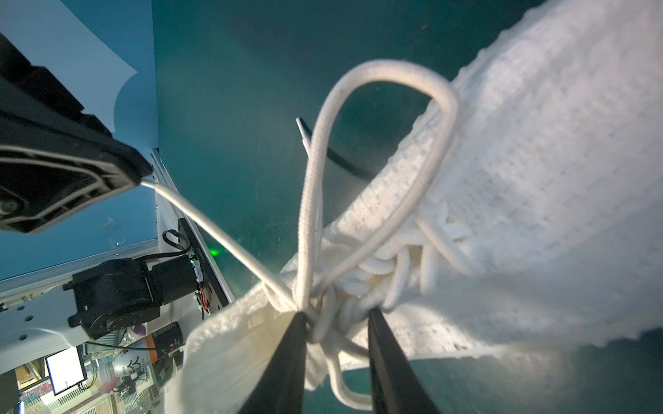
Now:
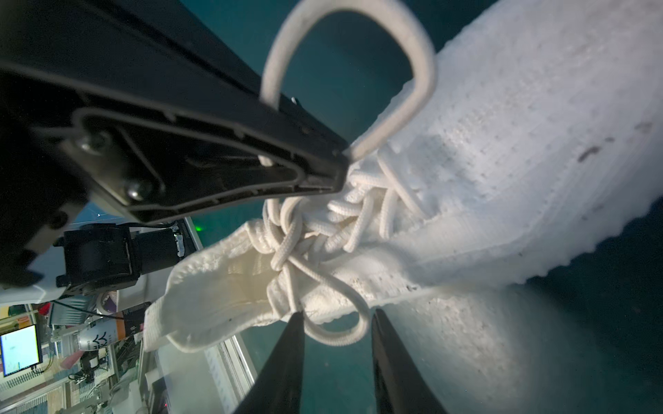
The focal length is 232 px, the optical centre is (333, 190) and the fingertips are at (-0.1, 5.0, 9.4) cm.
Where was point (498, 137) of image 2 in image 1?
[565, 173]
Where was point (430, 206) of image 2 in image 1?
[481, 262]
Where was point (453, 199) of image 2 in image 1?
[509, 249]
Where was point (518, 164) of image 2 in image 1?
[600, 210]
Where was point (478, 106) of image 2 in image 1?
[534, 133]
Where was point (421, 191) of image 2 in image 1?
[466, 241]
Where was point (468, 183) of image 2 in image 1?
[526, 228]
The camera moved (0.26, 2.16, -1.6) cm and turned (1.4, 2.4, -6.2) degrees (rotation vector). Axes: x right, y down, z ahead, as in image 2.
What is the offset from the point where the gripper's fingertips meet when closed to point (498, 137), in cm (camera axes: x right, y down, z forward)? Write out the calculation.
Same point in image 1: (565, 173)
Lens distortion: small
Without the rotation = (565, 173) rotated by (-1.4, -2.4, 6.2) degrees = (546, 203)
Shift in y = 203 − 137 = 66 px
Pixels from centre = 203 − 190 = 13 px
Depth = (focal length × move down − pixels from centre × move ahead) ÷ shift = (232 × 2.16 − 13 × (-1.6)) ÷ 66 = (501.12 − (-20.8)) ÷ 66 = 521.92 ÷ 66 = 7.9 cm
Right of the camera = (x − centre x) × depth ÷ focal length = (498 − 333) × 7.9 ÷ 232 = 5.6 cm
Down from the camera = (y − centre y) × depth ÷ focal length = (137 − 190) × 7.9 ÷ 232 = -1.8 cm
Offset = (right, down, depth) − fingertips = (5.6, -1.8, 7.9) − (-0.1, 5.0, 9.4) = (5.7, -6.8, -1.5) cm
If I closed now, would that point be between the fingertips? no
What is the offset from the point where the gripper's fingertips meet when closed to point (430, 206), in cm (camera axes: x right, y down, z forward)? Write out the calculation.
Same point in image 1: (481, 262)
Lens distortion: small
Without the rotation = (481, 262) rotated by (-1.4, -2.4, 6.2) degrees = (460, 281)
Shift in y = 281 − 206 = 75 px
Pixels from centre = 281 − 190 = 91 px
Depth = (focal length × move down − pixels from centre × move ahead) ÷ shift = (232 × 2.16 − 91 × (-1.6)) ÷ 75 = (501.12 − (-145.6)) ÷ 75 = 646.72 ÷ 75 = 8.6 cm
Right of the camera = (x − centre x) × depth ÷ focal length = (430 − 333) × 8.6 ÷ 232 = 3.6 cm
Down from the camera = (y − centre y) × depth ÷ focal length = (206 − 190) × 8.6 ÷ 232 = 0.6 cm
Offset = (right, down, depth) − fingertips = (3.6, 0.6, 8.6) − (-0.1, 5.0, 9.4) = (3.7, -4.4, -0.8) cm
If I closed now, would that point be between the fingertips? no
